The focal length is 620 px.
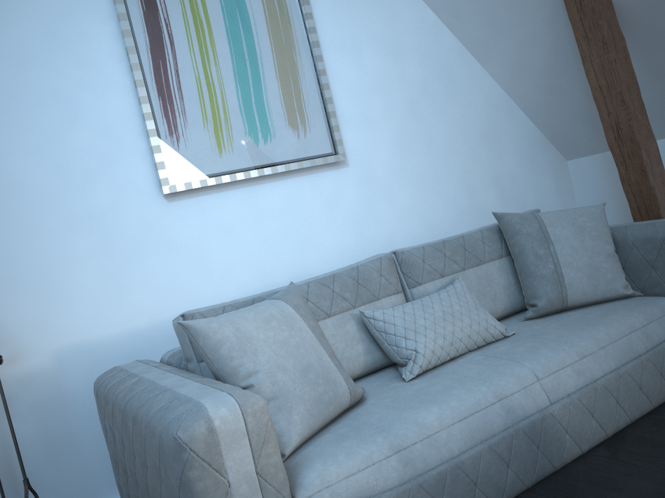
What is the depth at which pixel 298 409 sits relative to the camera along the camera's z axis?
71.9 inches

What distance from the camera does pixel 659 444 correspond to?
6.65ft

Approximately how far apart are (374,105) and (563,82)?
1133 mm

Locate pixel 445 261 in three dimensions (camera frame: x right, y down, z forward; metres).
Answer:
(0.49, 0.05, 2.67)

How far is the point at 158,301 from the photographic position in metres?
2.67

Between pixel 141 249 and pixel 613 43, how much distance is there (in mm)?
2383

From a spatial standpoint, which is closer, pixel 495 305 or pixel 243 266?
pixel 495 305

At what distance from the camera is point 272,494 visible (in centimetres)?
149

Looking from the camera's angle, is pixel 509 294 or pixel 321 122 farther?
pixel 321 122

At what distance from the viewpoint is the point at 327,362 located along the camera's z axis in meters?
1.98

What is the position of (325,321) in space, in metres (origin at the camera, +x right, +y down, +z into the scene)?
(-0.03, 0.27, 2.31)

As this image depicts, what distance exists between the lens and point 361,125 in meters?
3.28

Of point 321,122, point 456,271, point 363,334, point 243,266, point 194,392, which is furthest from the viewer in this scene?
point 321,122

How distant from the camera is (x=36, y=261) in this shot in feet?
7.98

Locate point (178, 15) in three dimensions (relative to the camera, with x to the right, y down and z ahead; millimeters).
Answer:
(-688, -1045, 2770)

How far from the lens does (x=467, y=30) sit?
358 centimetres

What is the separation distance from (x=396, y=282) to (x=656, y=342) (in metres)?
1.00

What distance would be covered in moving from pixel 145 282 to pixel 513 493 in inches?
65.2

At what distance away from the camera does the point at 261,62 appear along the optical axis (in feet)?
9.73

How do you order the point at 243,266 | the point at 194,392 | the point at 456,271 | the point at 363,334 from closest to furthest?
the point at 194,392
the point at 363,334
the point at 456,271
the point at 243,266

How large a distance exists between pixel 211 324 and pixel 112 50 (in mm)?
1452

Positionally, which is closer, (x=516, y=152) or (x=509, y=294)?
(x=509, y=294)

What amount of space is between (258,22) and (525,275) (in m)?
1.71
